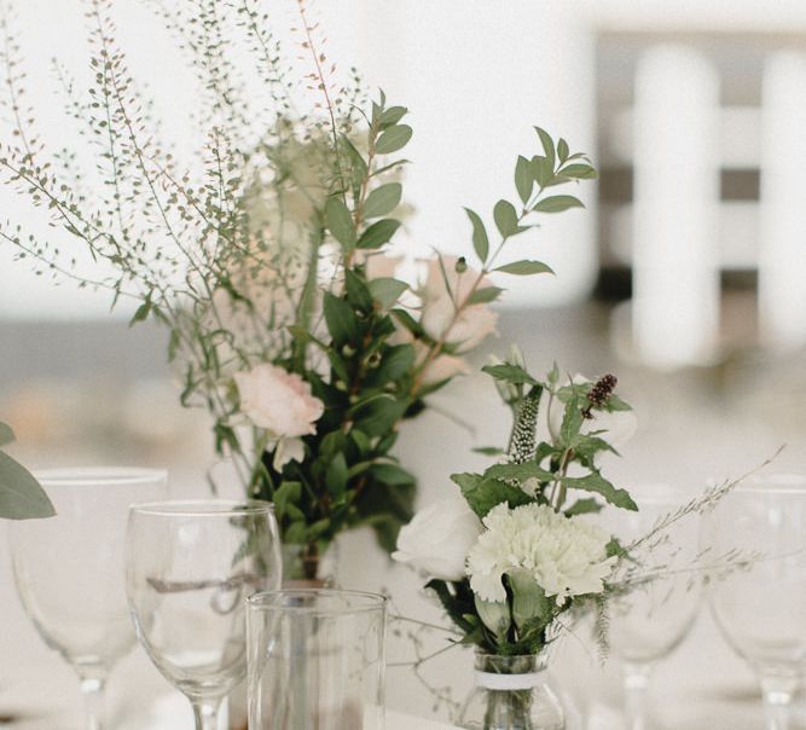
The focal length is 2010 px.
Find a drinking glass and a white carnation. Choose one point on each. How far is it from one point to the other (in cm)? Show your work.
Drinking glass: pixel (315, 660), depth ≈ 87.0 cm
White carnation: pixel (539, 552), depth ≈ 91.5 cm
Offset in the image plane ≈ 10.9 cm
Depth offset = 91.5 - 87.0 = 4.5 cm
Distance = sqrt(offset in the image plane^2 + depth offset^2) = sqrt(10.9^2 + 4.5^2) = 11.8 cm
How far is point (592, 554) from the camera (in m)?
0.92
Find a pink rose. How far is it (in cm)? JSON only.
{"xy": [450, 307], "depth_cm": 117.6}
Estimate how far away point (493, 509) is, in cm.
93.8
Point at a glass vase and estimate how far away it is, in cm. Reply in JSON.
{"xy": [511, 695], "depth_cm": 95.9}
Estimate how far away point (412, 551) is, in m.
0.95
